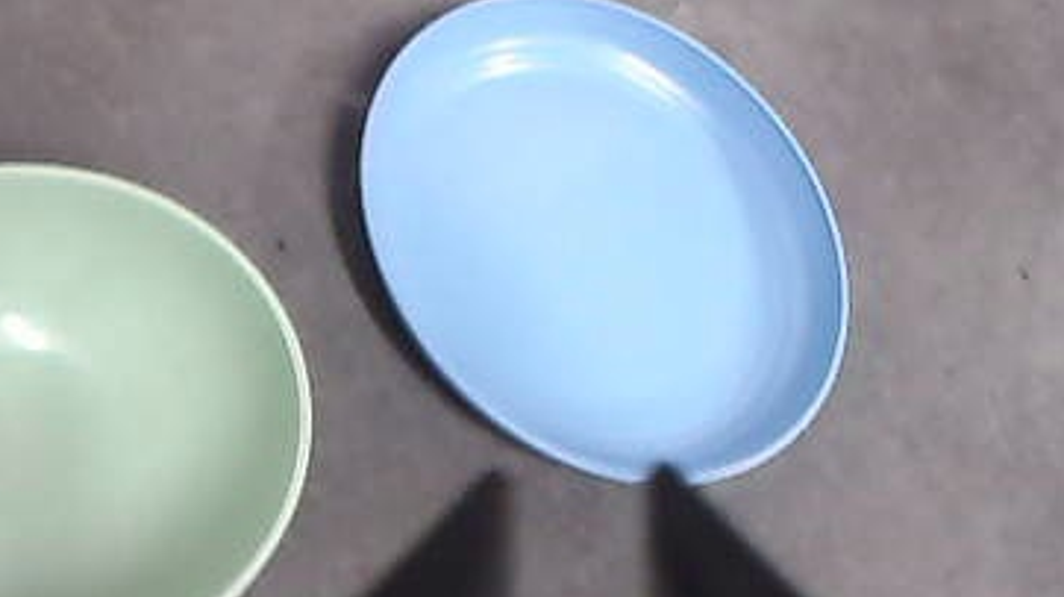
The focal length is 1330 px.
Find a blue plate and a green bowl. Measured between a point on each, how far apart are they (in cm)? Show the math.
Blue plate: at (604, 227), depth ≈ 50.5 cm
Green bowl: at (16, 413), depth ≈ 37.9 cm
Difference across the image ≈ 17.5 cm
Depth difference = 50.5 − 37.9 = 12.6 cm
Total distance = √(difference across the image² + depth difference²) = √(17.5² + 12.6²) = 21.6 cm
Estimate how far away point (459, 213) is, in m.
0.47
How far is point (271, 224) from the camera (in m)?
0.45
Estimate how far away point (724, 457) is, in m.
0.46
